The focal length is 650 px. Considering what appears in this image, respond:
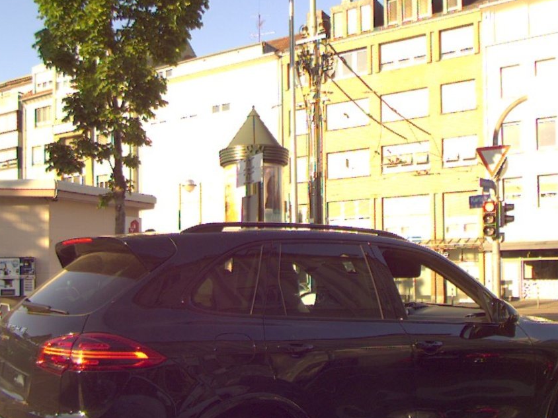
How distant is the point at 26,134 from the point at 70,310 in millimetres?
59702

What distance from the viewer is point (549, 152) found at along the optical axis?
123 feet

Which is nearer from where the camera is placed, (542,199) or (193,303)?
(193,303)

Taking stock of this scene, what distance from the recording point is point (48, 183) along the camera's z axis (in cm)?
1760

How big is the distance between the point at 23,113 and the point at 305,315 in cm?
6029

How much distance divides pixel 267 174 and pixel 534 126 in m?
30.7

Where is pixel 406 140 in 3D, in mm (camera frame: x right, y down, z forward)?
(7753, -3971, 41555)

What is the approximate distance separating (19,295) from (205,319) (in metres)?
1.00

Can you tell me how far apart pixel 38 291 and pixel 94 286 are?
34cm

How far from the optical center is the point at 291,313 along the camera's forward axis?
3403 millimetres

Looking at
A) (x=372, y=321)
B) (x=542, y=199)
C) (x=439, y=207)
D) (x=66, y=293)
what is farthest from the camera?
(x=439, y=207)

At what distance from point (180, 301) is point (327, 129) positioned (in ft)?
136

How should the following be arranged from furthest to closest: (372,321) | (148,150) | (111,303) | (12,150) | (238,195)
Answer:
(12,150), (148,150), (238,195), (372,321), (111,303)

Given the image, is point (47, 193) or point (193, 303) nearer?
point (193, 303)

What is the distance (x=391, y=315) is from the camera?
3931 mm

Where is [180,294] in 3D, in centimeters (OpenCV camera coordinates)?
(-49, 41, 318)

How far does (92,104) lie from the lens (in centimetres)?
1170

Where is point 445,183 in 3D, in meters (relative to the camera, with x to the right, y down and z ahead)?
(9.71, -1.37, 39.95)

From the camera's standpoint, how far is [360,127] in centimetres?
4283

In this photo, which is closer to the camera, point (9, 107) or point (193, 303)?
point (193, 303)

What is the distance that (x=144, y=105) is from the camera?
34.3 ft

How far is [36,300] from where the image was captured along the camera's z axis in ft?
10.6

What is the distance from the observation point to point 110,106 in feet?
35.5
